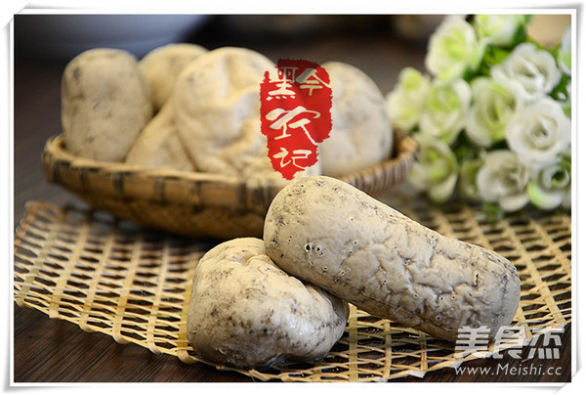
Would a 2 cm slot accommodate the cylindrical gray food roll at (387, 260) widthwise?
no

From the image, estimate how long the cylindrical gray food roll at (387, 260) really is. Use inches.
It measures roughly 5.5 in.

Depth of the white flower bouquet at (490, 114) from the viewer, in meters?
I'd say 0.737 m.

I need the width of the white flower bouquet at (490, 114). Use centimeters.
Best guess: 14.1 cm.

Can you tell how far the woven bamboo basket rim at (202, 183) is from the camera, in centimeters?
About 65.4 cm.

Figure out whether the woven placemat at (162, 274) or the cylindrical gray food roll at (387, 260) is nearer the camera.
The cylindrical gray food roll is closer.

